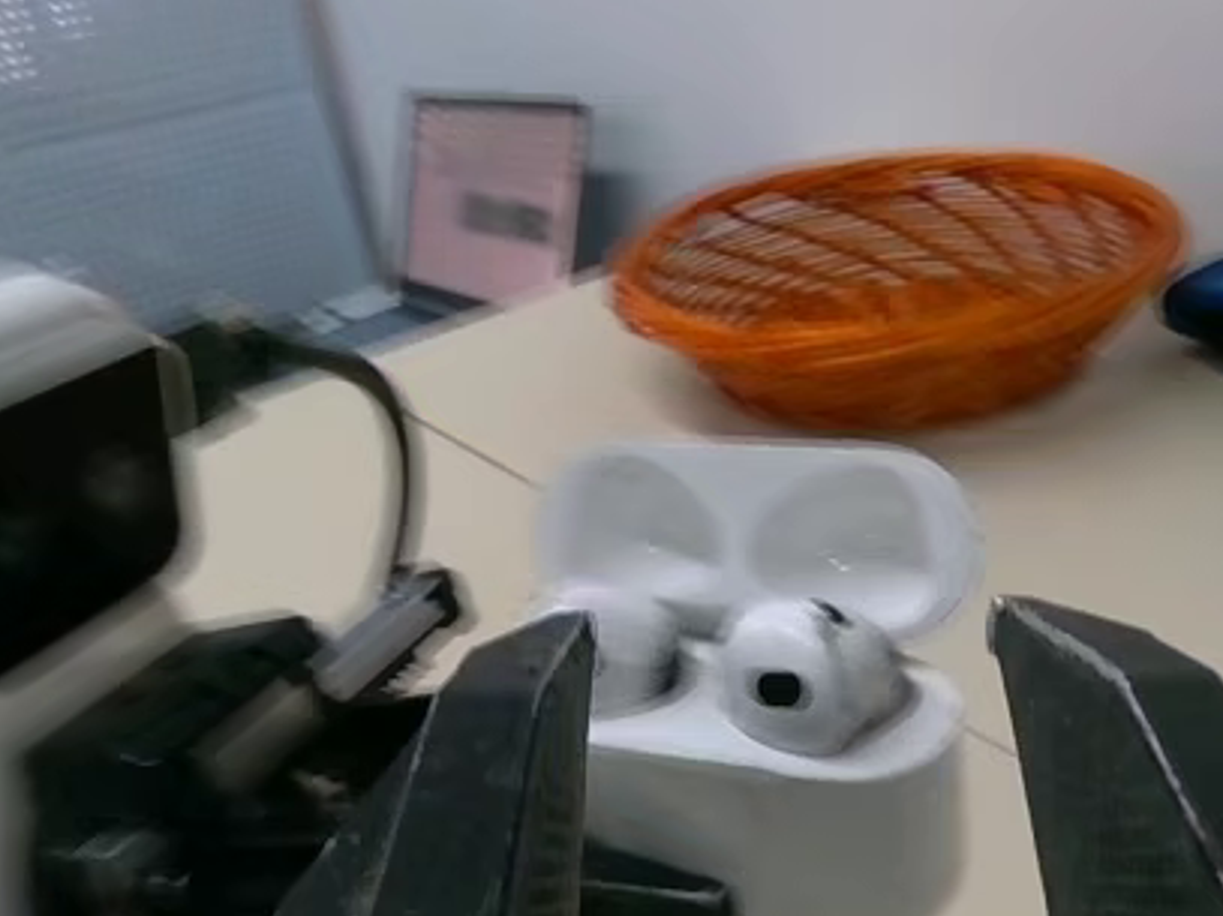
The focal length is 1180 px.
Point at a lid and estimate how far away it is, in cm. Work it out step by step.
Pixel: (707, 527)
Edge pixels: (539, 526), (977, 546)
Span in the image = √((977 - 539)² + (546 - 526)²) = 438 px
Actual span ≈ 6.0 cm
Depth = focal length × actual span / span in the image = 1180 × 6.0 / 438 = 16.2 cm
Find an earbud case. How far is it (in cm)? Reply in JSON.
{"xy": [833, 848], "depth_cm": 14.2}
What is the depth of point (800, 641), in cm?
13.7
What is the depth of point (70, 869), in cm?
16.3
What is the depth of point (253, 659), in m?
0.174
